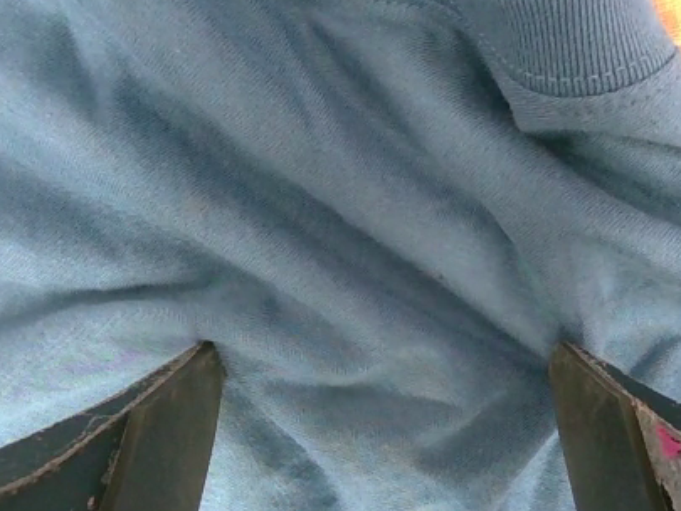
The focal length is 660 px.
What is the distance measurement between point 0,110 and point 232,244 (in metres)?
0.051

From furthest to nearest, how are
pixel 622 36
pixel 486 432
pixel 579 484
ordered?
pixel 486 432 → pixel 579 484 → pixel 622 36

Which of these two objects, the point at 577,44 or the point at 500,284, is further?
the point at 500,284

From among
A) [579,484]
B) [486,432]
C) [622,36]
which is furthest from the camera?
[486,432]

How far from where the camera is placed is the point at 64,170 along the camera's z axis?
0.137m

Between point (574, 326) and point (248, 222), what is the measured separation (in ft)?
0.243

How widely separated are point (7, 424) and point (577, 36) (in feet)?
0.470

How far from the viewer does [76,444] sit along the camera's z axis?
0.092 m

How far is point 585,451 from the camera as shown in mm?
120

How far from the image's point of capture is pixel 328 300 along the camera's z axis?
0.142 metres

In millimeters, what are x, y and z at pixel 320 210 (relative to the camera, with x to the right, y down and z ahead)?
(-4, -9, 141)

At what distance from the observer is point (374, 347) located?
0.473 ft

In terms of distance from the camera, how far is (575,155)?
0.128 metres

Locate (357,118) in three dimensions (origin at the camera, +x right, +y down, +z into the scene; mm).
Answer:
(4, -28, 134)

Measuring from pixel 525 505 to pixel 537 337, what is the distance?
4.9 centimetres

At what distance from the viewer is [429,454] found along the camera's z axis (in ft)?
0.498

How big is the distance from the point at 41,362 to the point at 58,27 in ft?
0.225

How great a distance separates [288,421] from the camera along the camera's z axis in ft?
0.509

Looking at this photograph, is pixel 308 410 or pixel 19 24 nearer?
pixel 19 24

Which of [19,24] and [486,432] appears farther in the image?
[486,432]

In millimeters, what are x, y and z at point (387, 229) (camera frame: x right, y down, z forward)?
(10, -5, 139)

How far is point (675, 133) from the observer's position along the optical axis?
115 millimetres
